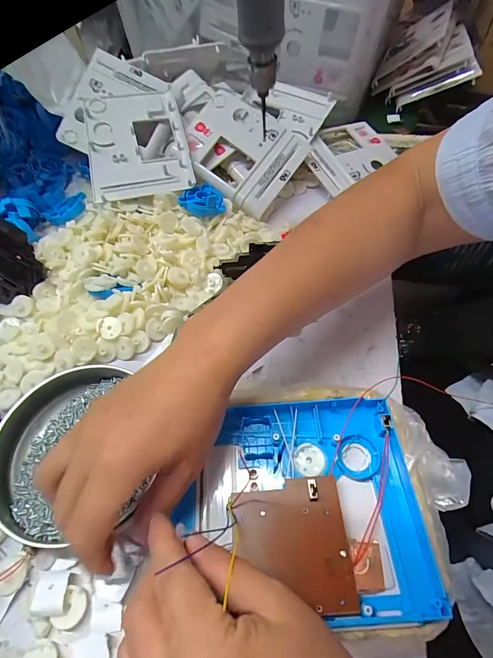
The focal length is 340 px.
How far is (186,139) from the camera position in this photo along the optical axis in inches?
16.98

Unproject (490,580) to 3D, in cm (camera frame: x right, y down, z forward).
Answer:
(18.7, 19.2, 26.3)

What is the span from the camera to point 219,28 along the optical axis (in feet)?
1.730

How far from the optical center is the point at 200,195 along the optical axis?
16.52 inches

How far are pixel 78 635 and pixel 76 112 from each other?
0.514m

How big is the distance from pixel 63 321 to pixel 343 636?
0.335 metres

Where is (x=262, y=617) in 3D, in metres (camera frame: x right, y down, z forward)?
(0.007, 0.129, 0.154)

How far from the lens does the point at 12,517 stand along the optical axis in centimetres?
25.8

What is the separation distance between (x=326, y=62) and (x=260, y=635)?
643 mm

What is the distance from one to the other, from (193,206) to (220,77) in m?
0.337

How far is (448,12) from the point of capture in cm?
57.3

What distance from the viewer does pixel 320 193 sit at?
1.576 feet

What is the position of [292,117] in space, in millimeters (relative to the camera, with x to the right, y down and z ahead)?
(65, -299, 485)

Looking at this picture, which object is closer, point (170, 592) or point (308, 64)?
point (170, 592)

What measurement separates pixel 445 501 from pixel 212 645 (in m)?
0.183

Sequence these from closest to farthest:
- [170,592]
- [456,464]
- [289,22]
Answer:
1. [170,592]
2. [456,464]
3. [289,22]

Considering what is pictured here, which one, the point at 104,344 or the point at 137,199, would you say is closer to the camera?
the point at 104,344

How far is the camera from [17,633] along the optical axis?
22.9cm

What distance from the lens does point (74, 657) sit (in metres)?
0.222

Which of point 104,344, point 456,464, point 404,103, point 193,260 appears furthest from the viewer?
point 404,103

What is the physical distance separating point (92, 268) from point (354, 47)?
0.477m

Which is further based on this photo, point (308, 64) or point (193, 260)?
point (308, 64)

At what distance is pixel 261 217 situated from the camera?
17.51 inches
